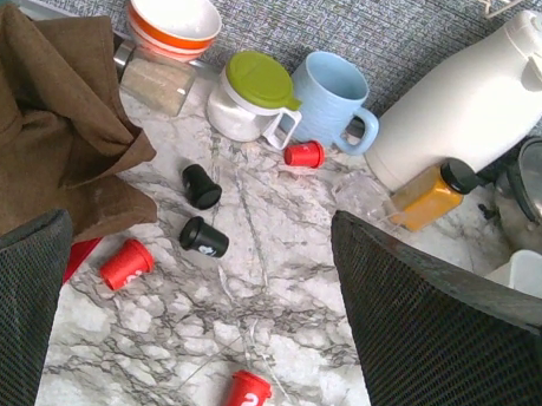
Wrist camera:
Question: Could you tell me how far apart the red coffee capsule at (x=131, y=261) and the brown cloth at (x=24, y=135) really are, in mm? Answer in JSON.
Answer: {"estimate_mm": 142}

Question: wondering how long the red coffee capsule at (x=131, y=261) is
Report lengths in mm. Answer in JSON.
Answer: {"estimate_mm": 44}

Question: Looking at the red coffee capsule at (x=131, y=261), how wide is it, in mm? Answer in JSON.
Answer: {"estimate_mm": 27}

